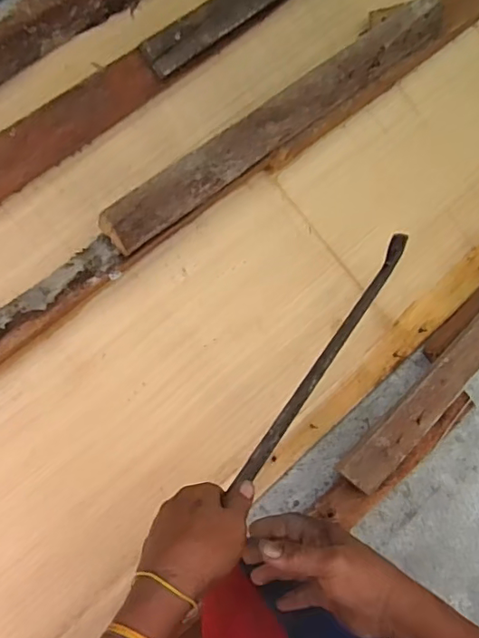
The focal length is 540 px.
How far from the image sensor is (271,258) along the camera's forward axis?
0.85 metres

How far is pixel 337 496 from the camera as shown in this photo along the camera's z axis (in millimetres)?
722

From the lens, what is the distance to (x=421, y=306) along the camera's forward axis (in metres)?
0.86

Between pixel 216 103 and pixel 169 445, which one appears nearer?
pixel 169 445

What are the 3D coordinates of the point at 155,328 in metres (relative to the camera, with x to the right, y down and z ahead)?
(-0.114, 0.021, 0.788)

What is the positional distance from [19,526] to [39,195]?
435 millimetres

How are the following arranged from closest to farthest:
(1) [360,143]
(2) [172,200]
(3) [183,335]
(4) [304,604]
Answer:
(4) [304,604]
(2) [172,200]
(3) [183,335]
(1) [360,143]

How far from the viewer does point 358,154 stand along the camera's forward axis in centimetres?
89.9

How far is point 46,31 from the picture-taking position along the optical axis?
2.413ft

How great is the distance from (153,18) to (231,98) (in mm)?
146

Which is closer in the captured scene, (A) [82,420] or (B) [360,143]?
(A) [82,420]

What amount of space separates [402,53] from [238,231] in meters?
0.38

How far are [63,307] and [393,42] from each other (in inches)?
24.29

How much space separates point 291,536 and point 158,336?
1.272ft

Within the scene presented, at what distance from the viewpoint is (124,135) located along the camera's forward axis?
820 millimetres

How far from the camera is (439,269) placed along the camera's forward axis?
897 mm

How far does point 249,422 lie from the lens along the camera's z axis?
2.583ft

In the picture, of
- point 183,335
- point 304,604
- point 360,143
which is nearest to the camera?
point 304,604

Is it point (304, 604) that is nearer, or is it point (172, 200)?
point (304, 604)

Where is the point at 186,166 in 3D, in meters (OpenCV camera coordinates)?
(-0.060, -0.180, 0.704)

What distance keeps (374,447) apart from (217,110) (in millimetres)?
555

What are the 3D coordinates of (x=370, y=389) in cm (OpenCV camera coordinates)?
(21.4, 11.8, 84.3)

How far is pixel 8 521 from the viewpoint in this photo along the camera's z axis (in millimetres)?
711
